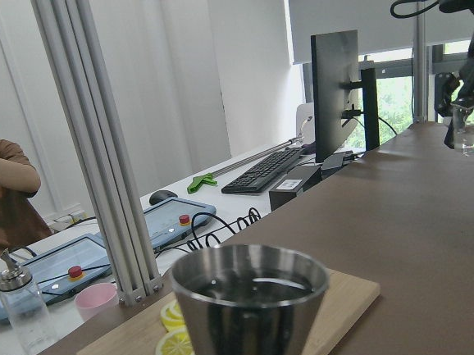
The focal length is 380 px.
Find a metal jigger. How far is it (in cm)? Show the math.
Pixel: (248, 340)
Edge pixels: (184, 319), (313, 319)
Size in pixels = 313 − 184 = 129 px
Real size ≈ 3.9 cm
Depth = focal length × real size / size in pixels = 380 × 3.9 / 129 = 11.5 cm
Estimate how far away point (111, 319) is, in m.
0.551
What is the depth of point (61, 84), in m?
0.473
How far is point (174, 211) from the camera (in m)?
1.140
